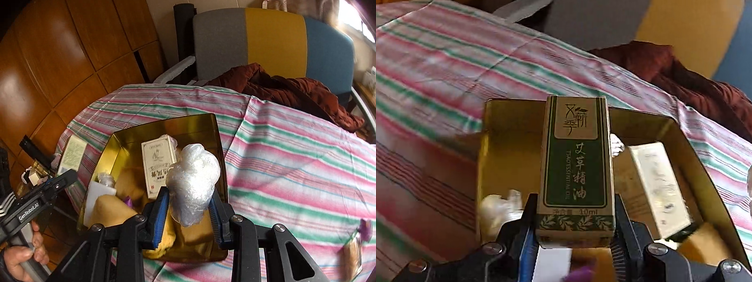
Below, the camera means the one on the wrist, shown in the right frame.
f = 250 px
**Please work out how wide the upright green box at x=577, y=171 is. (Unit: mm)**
31 millimetres or so.

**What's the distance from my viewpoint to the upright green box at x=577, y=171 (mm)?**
Roughly 108 millimetres from the viewpoint.

